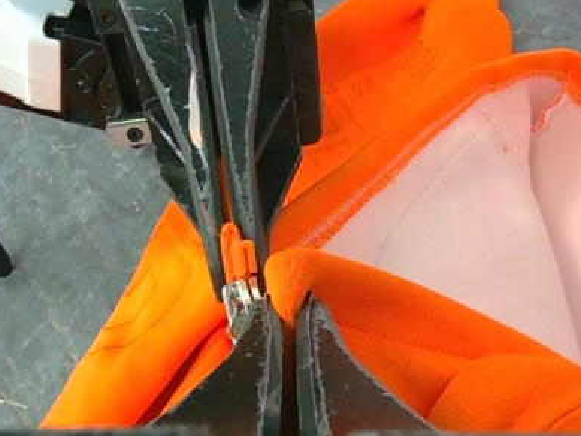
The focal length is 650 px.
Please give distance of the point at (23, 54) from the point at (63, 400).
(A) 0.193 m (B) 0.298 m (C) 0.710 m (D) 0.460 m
(A) 0.193 m
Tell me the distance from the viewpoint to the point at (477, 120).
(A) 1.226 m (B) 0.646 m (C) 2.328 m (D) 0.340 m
(D) 0.340 m
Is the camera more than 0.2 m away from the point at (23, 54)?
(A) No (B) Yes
(B) Yes
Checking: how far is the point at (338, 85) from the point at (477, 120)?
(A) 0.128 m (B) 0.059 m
(A) 0.128 m
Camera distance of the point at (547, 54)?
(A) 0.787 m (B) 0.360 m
(B) 0.360 m
